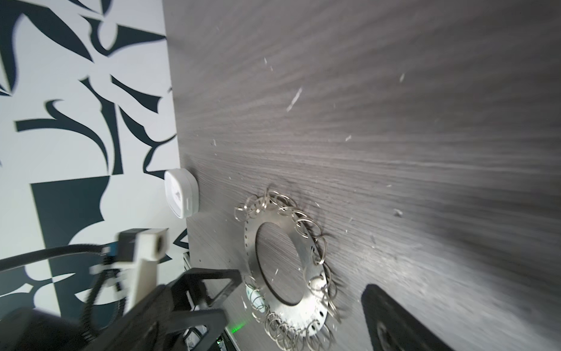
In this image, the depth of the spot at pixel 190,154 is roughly 43.1 cm.
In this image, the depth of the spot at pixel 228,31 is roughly 24.9 cm.
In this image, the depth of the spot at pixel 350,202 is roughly 14.8 cm.
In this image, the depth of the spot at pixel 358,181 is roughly 14.2 cm.
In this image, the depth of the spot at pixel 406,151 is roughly 11.8 cm.
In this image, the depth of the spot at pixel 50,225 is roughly 42.2 cm.
